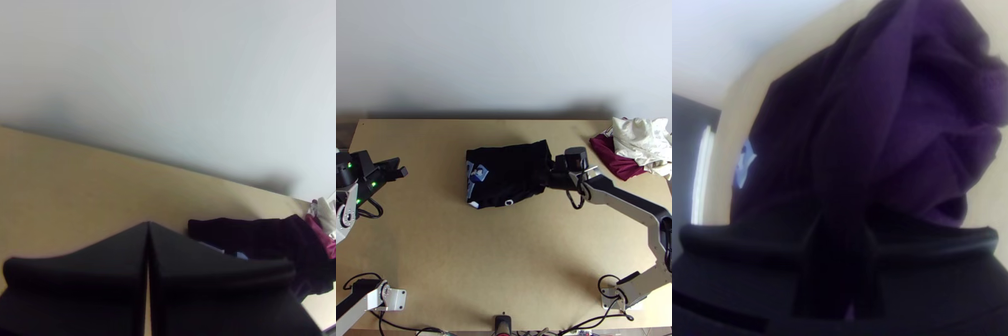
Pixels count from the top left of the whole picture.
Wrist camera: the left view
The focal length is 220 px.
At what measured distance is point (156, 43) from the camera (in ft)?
1.41

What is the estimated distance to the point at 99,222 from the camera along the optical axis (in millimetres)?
340

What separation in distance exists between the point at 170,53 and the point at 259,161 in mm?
488

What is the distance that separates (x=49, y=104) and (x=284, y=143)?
75.8 cm

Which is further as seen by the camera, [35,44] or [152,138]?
[152,138]

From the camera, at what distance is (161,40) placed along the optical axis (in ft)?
1.40

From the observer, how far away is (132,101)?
20.65 inches

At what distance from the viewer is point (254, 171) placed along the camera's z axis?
759mm

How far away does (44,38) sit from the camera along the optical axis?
370 mm

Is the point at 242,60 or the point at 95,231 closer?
the point at 95,231

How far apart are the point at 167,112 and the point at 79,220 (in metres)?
0.36

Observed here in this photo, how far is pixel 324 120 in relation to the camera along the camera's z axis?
2.062 feet

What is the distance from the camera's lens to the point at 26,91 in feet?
1.47

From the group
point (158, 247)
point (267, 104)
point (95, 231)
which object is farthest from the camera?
point (267, 104)

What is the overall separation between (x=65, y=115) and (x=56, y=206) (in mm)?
299

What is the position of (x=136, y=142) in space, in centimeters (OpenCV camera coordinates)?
(-8.8, -7.3, 61.3)

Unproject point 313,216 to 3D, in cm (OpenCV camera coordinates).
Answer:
(54.5, 17.2, 64.6)

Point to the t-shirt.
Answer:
(261, 236)
